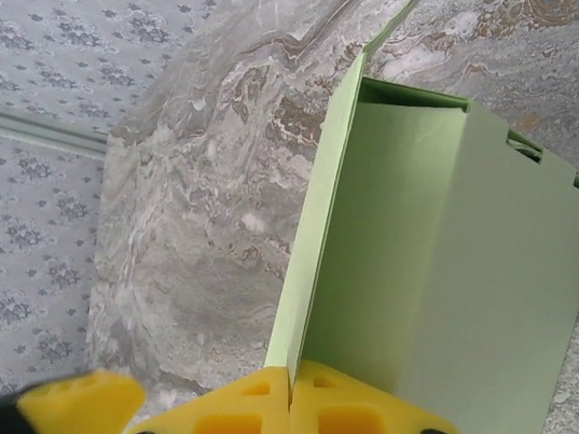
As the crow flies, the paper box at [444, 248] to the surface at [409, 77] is 16 cm.
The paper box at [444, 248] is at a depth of 9 cm.
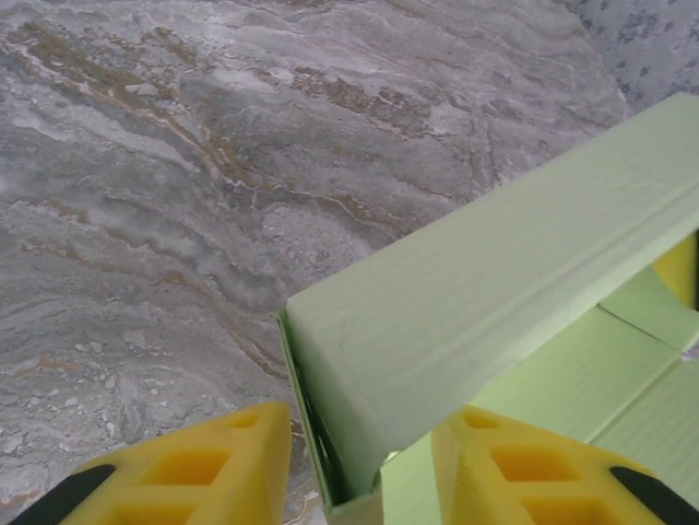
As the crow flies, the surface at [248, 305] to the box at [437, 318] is 17 cm.
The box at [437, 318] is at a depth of 8 cm.
